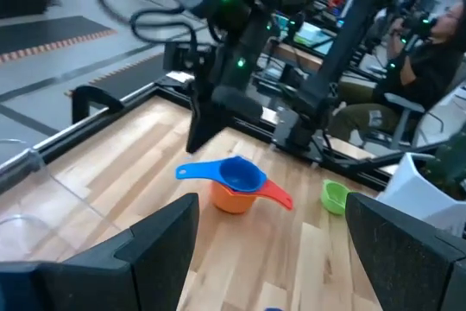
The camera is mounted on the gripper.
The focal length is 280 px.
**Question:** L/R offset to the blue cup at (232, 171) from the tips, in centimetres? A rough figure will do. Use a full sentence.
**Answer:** The sideways correction needed to align the end effector with the blue cup at (232, 171) is 4 cm left.

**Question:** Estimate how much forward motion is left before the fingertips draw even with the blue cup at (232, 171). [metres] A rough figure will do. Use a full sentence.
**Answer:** The remaining forward travel before the fingers are even with the blue cup at (232, 171) is 0.33 m.

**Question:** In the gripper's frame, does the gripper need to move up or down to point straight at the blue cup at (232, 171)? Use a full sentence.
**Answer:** To aim directly at the blue cup at (232, 171), the end effector must shift, in its own frame, down.

